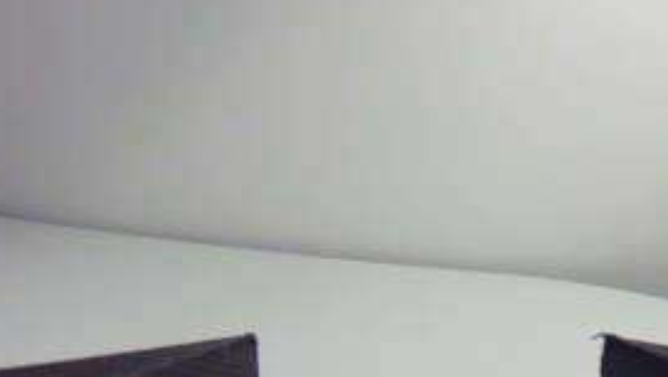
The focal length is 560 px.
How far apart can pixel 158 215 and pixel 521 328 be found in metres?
0.569

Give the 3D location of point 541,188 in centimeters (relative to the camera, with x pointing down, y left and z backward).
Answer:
(-0.1, -29.0, -75.3)

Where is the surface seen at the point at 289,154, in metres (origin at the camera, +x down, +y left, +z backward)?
(-0.049, 0.064, -0.803)

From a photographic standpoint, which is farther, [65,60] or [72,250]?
[65,60]

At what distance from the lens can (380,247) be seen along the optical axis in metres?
0.809

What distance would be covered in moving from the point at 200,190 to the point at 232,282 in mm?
205

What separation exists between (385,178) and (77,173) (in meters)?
0.511

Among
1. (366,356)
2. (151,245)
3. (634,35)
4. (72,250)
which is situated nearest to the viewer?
(366,356)

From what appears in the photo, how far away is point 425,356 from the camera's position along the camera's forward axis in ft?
1.685

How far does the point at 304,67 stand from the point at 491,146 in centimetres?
28.3

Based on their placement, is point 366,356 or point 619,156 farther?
point 619,156

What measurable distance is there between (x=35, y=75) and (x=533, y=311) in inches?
33.64

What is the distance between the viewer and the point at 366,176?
0.791 meters

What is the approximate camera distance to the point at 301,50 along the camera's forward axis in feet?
2.526

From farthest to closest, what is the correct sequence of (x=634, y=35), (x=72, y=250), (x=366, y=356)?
(x=72, y=250) > (x=634, y=35) > (x=366, y=356)

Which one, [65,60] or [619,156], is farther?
[65,60]

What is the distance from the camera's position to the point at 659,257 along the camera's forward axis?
2.430 ft

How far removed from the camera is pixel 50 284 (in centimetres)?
62.6

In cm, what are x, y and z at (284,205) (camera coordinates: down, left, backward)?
(2.5, 7.2, -81.9)

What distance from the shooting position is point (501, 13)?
0.713 metres

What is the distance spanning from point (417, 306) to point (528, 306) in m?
0.139

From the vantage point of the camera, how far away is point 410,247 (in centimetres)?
80.1

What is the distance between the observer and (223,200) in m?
0.834
